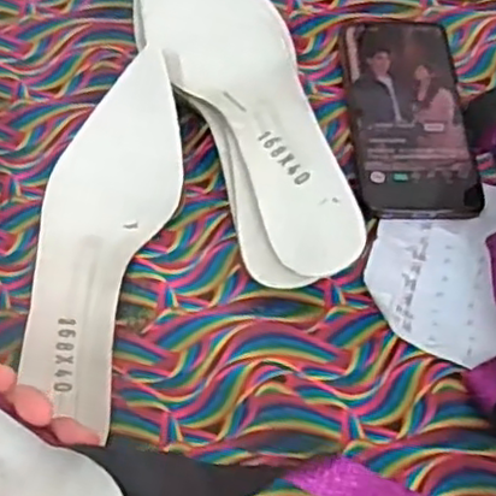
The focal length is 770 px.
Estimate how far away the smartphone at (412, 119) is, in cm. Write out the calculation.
Edge pixels: (395, 20), (424, 219)
Actual size across the view ≈ 13.4 cm
Size in the image = √((424 − 395)² + (219 − 20)²) = 201 px
Distance = focal length × actual size ÷ size in the image = 770 × 13.4 ÷ 201 = 51.3 cm
